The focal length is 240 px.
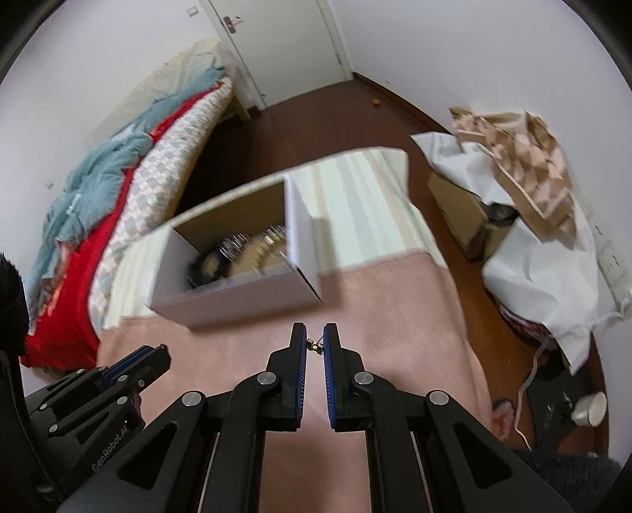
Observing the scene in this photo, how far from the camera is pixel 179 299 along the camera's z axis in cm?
21.0

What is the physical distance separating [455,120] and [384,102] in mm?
939

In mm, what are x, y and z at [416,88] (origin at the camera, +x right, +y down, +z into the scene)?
(539, -953, 939)

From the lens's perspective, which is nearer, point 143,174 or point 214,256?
point 214,256

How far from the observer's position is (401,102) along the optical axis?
1188 millimetres

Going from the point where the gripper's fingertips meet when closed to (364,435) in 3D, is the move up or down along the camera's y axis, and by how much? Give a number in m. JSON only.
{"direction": "down", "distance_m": 0.102}

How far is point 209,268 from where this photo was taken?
31.1cm

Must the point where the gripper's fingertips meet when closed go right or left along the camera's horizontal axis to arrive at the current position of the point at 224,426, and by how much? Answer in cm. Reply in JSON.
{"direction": "left", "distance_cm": 2.5}

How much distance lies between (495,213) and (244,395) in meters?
0.703

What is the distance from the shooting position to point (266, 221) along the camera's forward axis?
301 millimetres

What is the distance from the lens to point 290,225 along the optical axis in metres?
0.206

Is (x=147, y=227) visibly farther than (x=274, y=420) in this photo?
Yes

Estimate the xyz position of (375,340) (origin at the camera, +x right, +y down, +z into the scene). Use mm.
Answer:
(55, 64, 206)

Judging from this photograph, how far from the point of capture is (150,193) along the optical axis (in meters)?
0.567

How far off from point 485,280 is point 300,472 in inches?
24.15

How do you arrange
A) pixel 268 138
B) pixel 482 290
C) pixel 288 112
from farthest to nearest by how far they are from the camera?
pixel 288 112 > pixel 268 138 > pixel 482 290

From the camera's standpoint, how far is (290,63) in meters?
1.567

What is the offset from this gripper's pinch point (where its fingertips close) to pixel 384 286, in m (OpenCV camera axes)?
(0.067, -0.019, 0.100)

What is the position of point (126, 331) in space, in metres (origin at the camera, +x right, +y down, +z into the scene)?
(-0.310, 0.104, 0.307)

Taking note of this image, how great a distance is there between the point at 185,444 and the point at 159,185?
2.477ft

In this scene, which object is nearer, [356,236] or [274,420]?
[274,420]

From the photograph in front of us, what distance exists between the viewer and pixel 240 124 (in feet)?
6.118

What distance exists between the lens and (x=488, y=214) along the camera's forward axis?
1.655ft

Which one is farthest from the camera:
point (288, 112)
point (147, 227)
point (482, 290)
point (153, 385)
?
point (288, 112)

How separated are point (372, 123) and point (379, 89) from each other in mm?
537

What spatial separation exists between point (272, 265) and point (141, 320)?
24.7cm

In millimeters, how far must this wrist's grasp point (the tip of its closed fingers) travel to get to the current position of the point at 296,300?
106
